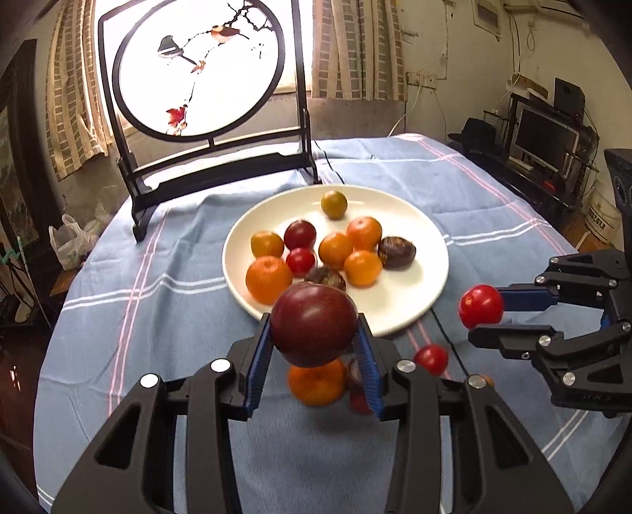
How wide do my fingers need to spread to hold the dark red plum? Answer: That'd be about 3.8 cm.
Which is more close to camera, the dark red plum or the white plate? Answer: That's the dark red plum.
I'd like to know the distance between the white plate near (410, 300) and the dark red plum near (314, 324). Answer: The distance is about 15.8 cm.
